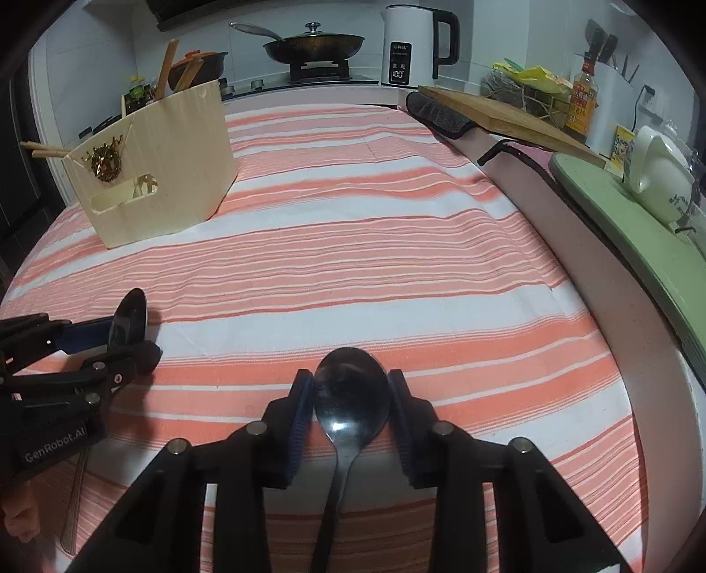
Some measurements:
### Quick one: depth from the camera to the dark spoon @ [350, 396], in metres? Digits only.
0.105

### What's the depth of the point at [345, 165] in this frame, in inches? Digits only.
10.6

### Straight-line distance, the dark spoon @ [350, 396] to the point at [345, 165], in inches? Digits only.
9.9

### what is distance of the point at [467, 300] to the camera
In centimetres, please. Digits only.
15.2

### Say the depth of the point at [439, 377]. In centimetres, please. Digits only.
12.5

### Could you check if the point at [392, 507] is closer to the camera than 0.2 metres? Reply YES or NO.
YES

